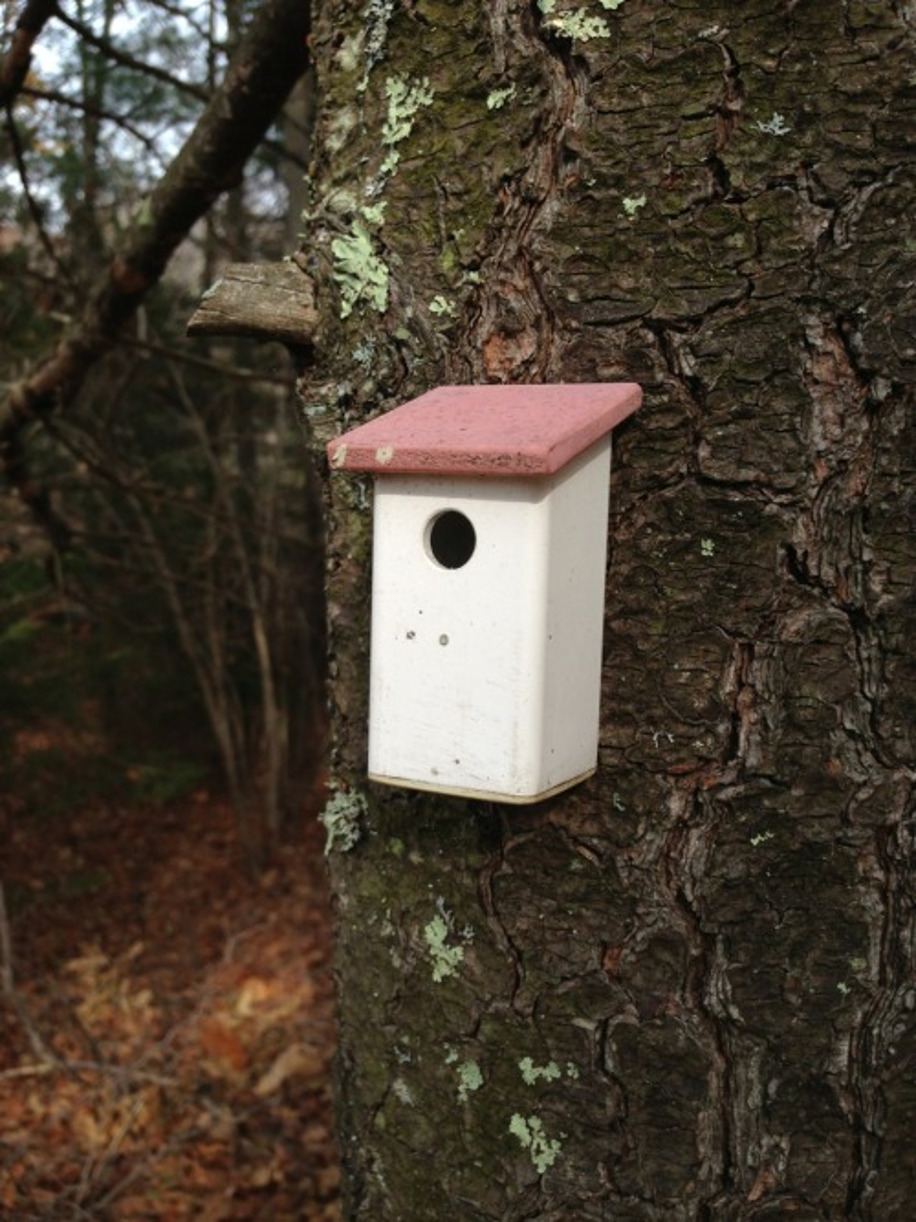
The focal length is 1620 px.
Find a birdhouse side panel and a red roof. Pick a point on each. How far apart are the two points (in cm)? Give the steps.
Birdhouse side panel: pixel (576, 616), depth ≈ 91.6 cm
Red roof: pixel (486, 431), depth ≈ 89.0 cm
Gap across the image ≈ 11.4 cm
Depth gap = 91.6 - 89.0 = 2.6 cm
Straight-line distance = √(gap across the image² + depth gap²) = √(11.4² + 2.6²) = 11.7 cm
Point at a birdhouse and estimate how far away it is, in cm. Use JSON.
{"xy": [490, 585], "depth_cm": 90.0}
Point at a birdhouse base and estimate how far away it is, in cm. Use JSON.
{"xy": [486, 792], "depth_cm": 90.9}
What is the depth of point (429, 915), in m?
1.01
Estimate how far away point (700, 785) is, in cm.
93.7
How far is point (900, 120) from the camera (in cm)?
89.9
